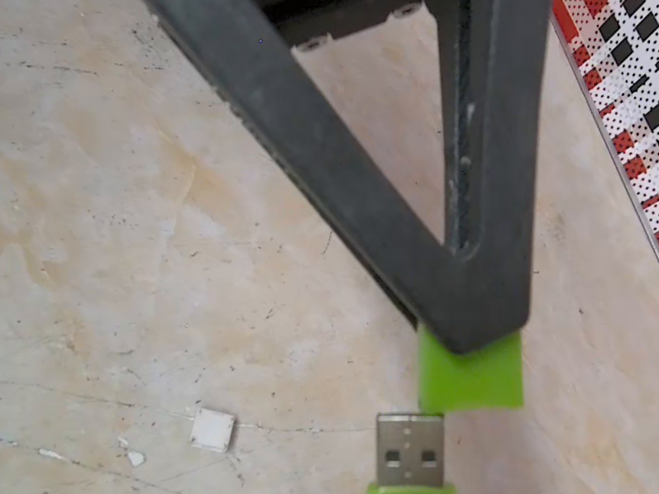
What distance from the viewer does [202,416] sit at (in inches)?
10.71

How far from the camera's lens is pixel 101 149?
1.063ft

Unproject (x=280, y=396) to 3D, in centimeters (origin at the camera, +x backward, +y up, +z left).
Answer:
(-29.8, -7.5, 2.4)

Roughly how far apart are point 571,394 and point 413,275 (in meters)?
0.344

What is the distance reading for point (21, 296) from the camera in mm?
275

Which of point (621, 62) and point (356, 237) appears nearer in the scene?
point (356, 237)

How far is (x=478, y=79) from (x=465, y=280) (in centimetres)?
3.0

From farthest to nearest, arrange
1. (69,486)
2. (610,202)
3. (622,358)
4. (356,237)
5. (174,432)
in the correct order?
(610,202) > (622,358) > (174,432) > (69,486) > (356,237)

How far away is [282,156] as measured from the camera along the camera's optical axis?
82mm

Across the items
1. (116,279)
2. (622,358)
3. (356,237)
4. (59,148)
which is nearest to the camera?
(356,237)

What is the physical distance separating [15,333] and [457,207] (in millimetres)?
237

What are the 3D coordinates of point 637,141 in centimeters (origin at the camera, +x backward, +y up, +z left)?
(-56.4, 10.5, -33.3)

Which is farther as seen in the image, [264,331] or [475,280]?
[264,331]

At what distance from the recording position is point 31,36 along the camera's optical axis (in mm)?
339

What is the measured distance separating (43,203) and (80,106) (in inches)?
2.41

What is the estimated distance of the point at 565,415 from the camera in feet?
1.197

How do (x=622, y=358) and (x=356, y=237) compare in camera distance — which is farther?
(x=622, y=358)

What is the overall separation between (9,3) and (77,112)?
71mm

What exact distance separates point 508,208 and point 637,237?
482mm

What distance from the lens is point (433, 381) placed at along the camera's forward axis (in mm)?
94

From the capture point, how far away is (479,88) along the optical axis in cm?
8.6

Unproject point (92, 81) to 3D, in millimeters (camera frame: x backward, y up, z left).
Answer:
(-341, 86, 130)

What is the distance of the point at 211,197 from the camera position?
33.7cm
